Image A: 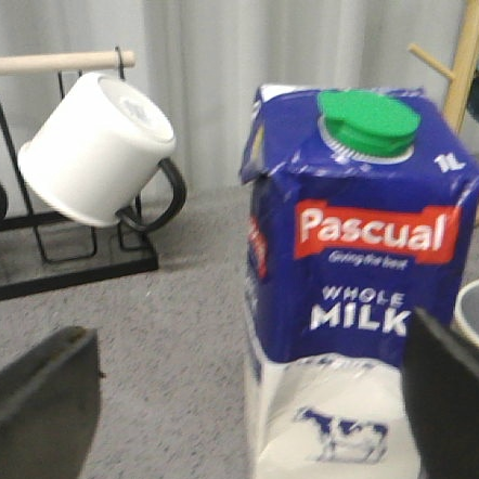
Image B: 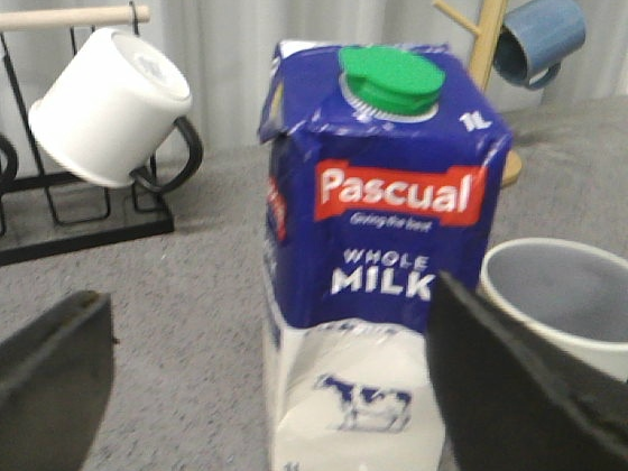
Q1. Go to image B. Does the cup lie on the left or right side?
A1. left

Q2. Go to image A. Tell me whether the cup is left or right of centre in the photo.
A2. left

